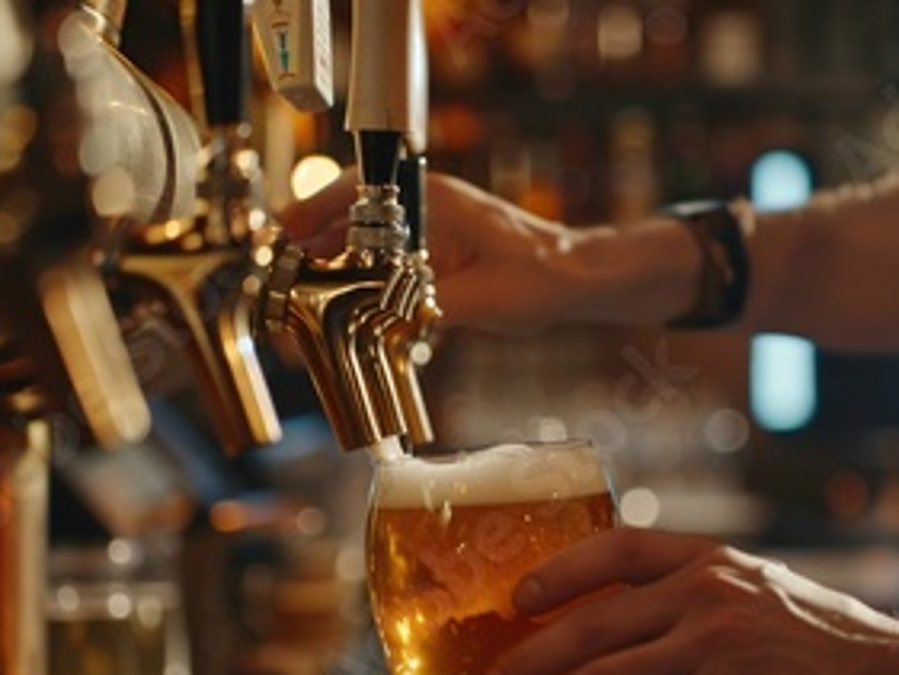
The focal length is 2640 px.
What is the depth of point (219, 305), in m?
0.937
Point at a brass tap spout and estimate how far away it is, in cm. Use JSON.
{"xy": [203, 299], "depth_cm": 93.5}
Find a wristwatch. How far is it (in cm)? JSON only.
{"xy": [715, 260], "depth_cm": 126.8}
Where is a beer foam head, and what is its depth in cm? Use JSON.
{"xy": [491, 475], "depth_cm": 93.3}
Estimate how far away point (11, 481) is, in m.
0.979
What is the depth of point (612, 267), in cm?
119.8
